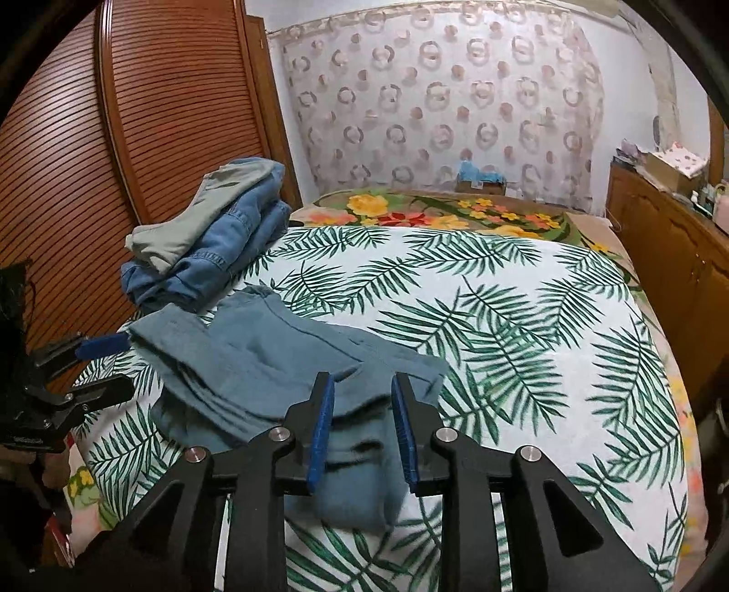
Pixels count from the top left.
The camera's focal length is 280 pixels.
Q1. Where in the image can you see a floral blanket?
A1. column 455, row 210

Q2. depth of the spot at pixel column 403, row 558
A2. ~10.7 cm.

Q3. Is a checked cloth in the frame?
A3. No.

